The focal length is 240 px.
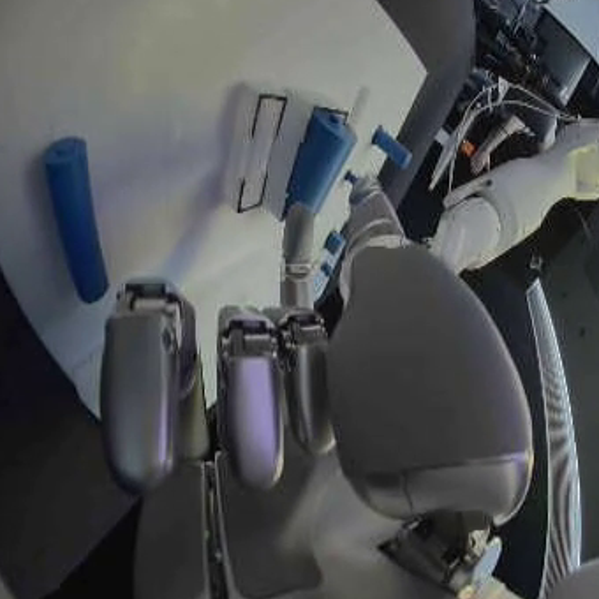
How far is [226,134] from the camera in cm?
10.6

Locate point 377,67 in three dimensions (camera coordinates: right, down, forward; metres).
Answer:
(0.061, -0.157, 0.154)

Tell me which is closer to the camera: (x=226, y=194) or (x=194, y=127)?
(x=194, y=127)

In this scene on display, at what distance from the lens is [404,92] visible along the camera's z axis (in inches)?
8.54

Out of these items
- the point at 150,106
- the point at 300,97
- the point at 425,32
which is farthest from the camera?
the point at 425,32

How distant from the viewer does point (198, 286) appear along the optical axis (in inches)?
6.23

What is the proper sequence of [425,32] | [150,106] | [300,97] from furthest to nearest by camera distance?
[425,32]
[300,97]
[150,106]

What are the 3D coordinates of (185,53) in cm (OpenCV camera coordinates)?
(-4.7, -7.3, 6.7)

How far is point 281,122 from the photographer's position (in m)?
0.110

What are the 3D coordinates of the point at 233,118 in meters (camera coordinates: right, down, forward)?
(-0.035, -0.070, 0.103)

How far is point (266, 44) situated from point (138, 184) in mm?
77

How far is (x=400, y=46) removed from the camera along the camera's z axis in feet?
0.506

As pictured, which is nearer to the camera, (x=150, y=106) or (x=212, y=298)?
(x=150, y=106)

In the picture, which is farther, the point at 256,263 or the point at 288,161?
the point at 256,263

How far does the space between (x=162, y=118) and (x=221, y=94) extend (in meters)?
0.028

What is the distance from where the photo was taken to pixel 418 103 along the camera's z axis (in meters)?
0.274

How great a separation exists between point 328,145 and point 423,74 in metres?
0.242

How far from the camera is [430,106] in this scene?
33.1cm

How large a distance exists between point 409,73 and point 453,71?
10.03 inches

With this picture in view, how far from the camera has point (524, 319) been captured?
5.944 ft

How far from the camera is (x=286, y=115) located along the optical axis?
10.9 cm

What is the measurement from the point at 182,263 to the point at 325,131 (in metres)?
0.103

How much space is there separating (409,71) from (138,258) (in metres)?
0.287
